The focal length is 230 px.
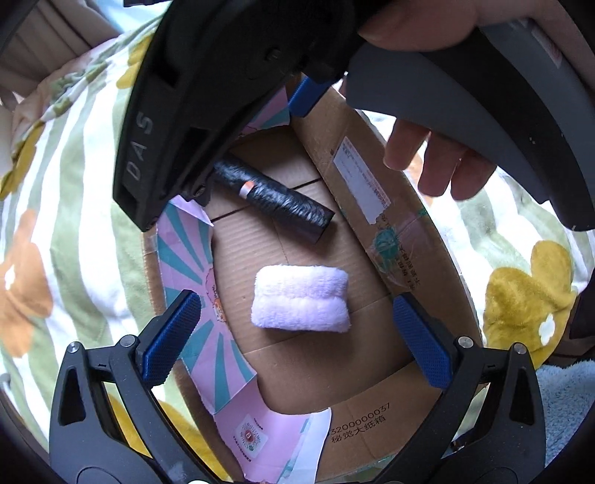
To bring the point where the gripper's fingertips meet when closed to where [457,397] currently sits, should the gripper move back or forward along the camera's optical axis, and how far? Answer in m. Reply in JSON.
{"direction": "back", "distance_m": 0.089}

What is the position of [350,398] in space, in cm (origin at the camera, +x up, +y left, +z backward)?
(-17.1, -5.4, -18.7)

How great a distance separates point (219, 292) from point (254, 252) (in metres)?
0.057

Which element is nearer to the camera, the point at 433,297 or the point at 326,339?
the point at 433,297

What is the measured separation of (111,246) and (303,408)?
30.5 cm

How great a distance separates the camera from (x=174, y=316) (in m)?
0.088

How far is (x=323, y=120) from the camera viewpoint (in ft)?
0.658

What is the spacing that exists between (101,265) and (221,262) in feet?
0.595

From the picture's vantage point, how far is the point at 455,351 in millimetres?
63

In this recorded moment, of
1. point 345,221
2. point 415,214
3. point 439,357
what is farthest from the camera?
point 345,221

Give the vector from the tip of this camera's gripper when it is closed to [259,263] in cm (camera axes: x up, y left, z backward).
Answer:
(0.4, 3.9, -10.0)

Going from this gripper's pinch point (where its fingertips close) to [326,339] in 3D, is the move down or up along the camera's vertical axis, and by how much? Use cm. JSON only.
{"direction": "down", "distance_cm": 6.9}

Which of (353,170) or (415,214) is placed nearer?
(415,214)

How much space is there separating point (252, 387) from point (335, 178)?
223 mm

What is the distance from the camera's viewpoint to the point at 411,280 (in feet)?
0.609

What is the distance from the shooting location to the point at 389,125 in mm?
283

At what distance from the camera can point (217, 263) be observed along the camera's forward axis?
231 mm

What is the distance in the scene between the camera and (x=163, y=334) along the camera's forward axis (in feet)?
0.251

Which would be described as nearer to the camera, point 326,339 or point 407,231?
point 407,231

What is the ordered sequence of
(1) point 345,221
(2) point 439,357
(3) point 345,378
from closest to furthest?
(2) point 439,357
(3) point 345,378
(1) point 345,221

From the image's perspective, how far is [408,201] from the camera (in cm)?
15.3

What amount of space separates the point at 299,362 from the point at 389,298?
4.36 inches

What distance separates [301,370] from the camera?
19.7cm

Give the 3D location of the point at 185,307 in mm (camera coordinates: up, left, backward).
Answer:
(-36, 55, -98)

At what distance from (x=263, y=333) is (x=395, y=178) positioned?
0.182 m

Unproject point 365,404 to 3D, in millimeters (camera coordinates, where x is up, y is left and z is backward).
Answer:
(-166, -65, -170)

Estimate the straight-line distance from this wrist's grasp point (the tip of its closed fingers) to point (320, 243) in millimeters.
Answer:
110
